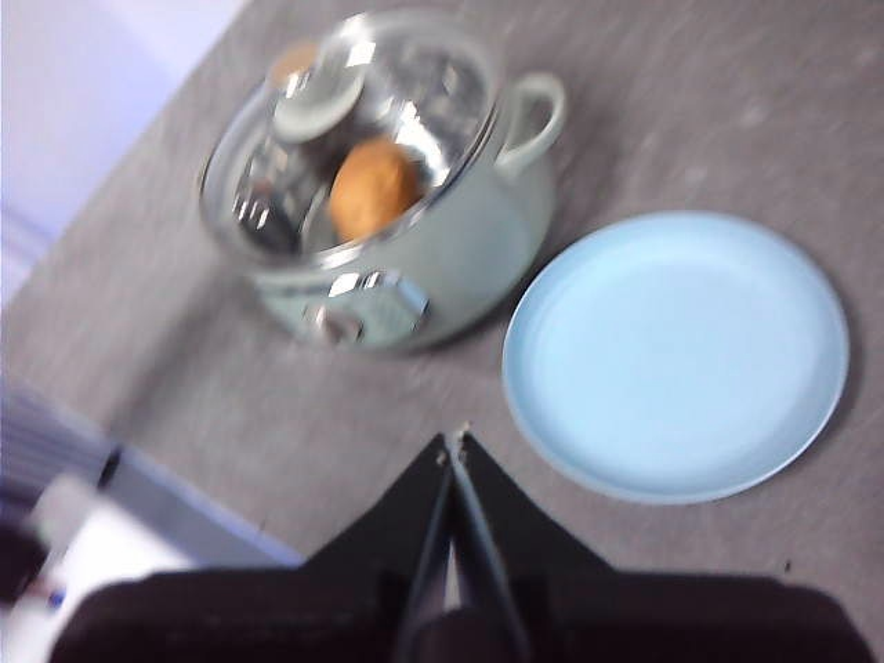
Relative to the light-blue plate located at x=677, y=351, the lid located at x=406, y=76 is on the left in the image.
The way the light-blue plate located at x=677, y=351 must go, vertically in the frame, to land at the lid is up.
